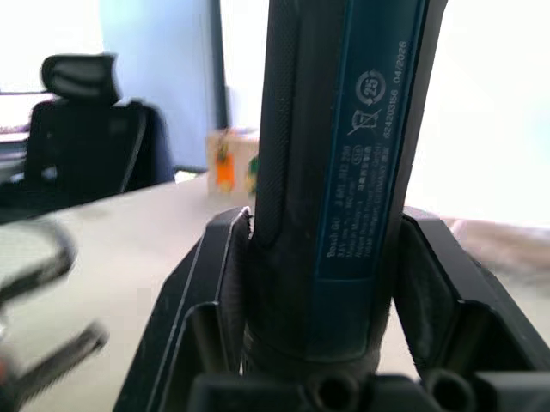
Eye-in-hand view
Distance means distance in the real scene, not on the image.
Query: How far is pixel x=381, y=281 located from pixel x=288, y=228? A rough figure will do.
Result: About 1 inch apart.
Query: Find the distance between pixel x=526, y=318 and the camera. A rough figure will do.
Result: Somewhere near 2 inches.
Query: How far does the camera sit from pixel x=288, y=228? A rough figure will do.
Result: 3 inches, roughly.
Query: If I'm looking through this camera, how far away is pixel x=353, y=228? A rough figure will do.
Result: I'd estimate 3 inches.
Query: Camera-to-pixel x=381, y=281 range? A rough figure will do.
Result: Roughly 3 inches.
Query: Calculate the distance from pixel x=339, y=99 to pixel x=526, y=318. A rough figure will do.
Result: Close to 2 inches.
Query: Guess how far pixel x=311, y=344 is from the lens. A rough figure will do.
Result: About 3 inches from the camera.
